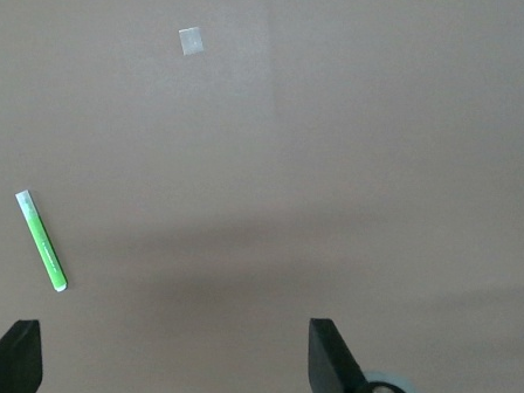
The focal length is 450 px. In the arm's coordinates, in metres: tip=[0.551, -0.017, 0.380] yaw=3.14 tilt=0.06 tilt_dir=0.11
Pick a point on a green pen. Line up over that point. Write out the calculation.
Green pen: pixel (26, 201)
Going straight down, the gripper lands at: (215, 178)
Offset right in the image ≈ -0.235 m
Offset up in the image ≈ -0.026 m
Image right, in the arm's axes = (cos(yaw), sin(yaw)) = (cos(3.14), sin(3.14)) = (-1.000, 0.002)
Image up, in the arm's axes = (-sin(yaw), cos(yaw)) = (-0.002, -1.000)
Move = offset right × image right + offset up × image up = -0.235 × (-1.000, 0.002) + (-0.026) × (-0.002, -1.000) = (0.235, 0.026) m
Goal = tip + move = (0.551, -0.017) + (0.235, 0.026) = (0.786, 0.009) m
Distance to move = √(0.235² + 0.026²) = 0.236 m
Lined up to begin with (within 0.02 m)? 0.236 ≥ 0.02, so no
